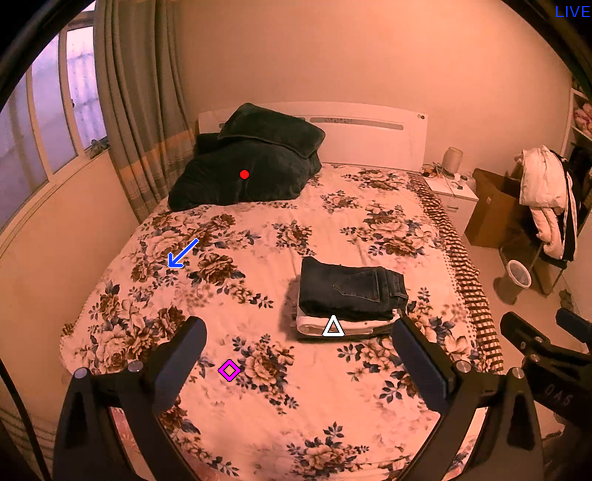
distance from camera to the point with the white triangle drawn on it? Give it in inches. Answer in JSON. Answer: {"result_in": 22.8}
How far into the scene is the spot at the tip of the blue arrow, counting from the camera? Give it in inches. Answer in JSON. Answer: {"result_in": 35.2}
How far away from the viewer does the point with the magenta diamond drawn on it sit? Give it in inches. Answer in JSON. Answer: {"result_in": 22.9}
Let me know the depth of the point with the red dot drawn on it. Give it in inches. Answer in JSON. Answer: {"result_in": 47.4}
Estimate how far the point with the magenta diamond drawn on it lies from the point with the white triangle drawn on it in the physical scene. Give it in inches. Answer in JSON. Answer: {"result_in": 13.1}
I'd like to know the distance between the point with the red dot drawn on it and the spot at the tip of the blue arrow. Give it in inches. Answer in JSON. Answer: {"result_in": 25.3}
